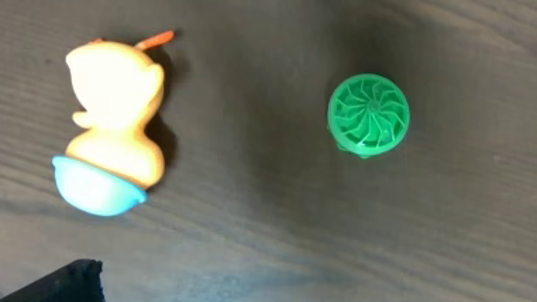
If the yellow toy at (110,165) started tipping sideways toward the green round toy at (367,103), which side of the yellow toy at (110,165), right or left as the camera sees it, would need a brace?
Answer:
right
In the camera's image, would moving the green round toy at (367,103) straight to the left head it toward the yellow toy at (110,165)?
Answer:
yes
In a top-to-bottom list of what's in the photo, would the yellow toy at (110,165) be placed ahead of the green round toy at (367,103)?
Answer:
no
